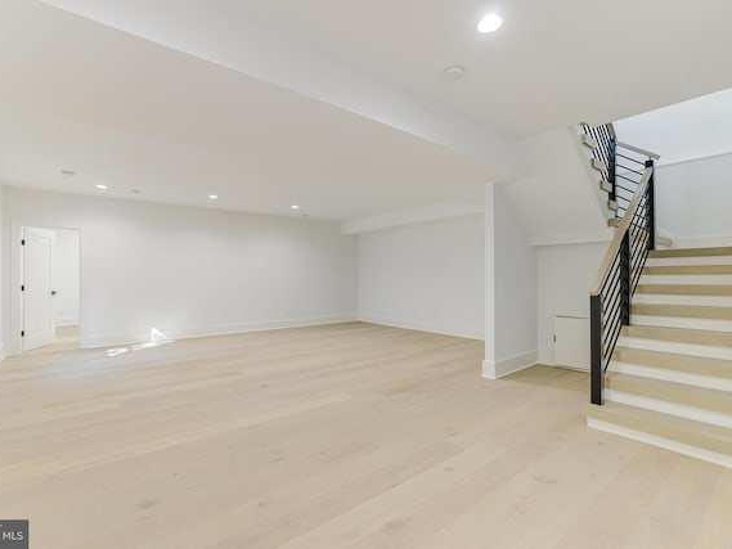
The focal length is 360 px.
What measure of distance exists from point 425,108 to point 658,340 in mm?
2855

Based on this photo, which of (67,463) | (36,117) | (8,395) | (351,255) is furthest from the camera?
(351,255)

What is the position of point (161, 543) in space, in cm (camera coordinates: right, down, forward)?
(-92, 121, 157)

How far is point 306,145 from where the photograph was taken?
3051mm

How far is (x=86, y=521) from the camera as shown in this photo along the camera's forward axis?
1694 millimetres

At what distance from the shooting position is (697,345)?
306cm

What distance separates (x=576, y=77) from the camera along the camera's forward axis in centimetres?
265

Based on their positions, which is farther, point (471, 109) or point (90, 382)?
point (90, 382)

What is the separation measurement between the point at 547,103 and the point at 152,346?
645 centimetres

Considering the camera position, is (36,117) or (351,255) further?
(351,255)

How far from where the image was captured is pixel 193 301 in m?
6.84

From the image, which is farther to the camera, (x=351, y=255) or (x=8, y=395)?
(x=351, y=255)

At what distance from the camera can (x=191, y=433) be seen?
2.70 meters

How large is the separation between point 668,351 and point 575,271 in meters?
1.87

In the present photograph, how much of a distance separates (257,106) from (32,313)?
6.08 metres

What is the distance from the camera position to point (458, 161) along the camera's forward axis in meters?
3.57

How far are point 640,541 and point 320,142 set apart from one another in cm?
311

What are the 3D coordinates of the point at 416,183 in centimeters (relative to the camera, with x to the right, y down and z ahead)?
(63, -116, 457)

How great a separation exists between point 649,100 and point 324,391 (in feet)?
12.7

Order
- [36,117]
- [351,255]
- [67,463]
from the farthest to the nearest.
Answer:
[351,255]
[36,117]
[67,463]

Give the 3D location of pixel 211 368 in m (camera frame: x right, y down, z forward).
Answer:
(-2.04, 1.23, 4.62)

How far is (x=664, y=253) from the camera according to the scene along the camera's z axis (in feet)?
14.1

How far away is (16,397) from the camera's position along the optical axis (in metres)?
3.39
